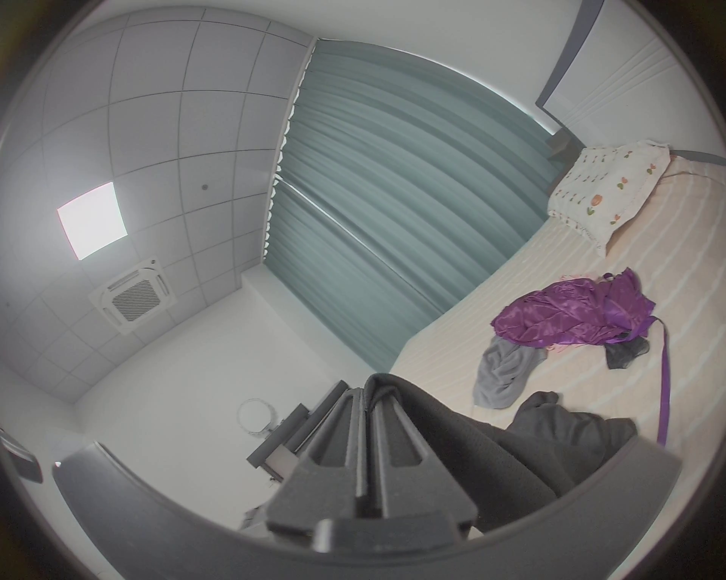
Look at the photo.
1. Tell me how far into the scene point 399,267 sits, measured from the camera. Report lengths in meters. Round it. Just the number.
1.9
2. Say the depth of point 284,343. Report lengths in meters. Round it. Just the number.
3.0
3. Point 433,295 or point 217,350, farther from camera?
point 217,350
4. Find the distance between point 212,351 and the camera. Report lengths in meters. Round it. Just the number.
2.4
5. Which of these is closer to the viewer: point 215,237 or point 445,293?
point 445,293
